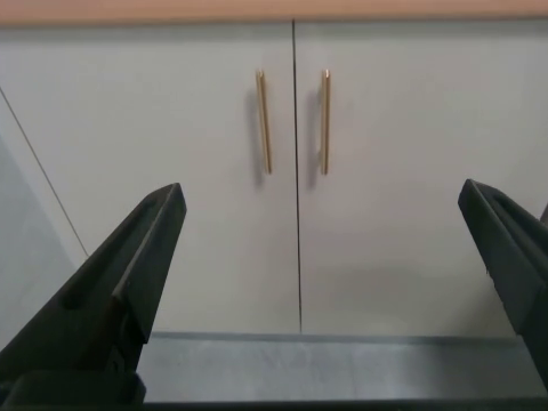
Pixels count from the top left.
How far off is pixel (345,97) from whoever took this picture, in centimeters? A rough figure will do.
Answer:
49 cm
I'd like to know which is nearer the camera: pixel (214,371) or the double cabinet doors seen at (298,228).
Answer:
The double cabinet doors seen at (298,228)
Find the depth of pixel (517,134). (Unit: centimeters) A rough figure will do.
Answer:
50 cm
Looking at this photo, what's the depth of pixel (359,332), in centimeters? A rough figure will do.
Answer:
83 cm
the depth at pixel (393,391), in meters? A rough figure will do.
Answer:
0.83 m
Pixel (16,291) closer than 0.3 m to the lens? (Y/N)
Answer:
N
